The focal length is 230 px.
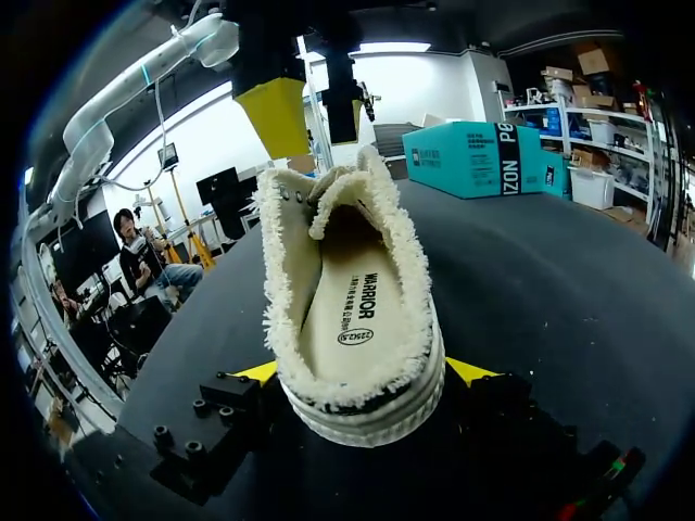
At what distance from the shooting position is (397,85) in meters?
2.395

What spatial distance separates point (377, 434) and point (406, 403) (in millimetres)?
19

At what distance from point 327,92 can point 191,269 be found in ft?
6.690

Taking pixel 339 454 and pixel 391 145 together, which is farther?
pixel 391 145

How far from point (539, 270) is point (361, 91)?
0.687 feet

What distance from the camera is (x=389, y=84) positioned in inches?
93.85

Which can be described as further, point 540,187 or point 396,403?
point 540,187

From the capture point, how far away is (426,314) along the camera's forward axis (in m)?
0.070

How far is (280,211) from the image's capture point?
4.67 inches

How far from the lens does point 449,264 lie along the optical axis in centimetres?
19.3

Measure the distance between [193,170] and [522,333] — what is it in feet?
13.859

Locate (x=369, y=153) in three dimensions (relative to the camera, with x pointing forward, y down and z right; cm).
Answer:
(11.3, -6.8, 0.4)

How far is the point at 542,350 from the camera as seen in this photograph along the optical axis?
9.4 cm

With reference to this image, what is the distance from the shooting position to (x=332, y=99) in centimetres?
13.9

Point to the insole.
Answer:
[353, 292]

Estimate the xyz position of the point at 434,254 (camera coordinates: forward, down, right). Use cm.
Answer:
(21.3, -2.1, 7.0)

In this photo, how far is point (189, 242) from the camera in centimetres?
246.3

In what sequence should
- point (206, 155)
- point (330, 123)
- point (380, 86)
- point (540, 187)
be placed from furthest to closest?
point (206, 155) > point (380, 86) > point (540, 187) > point (330, 123)
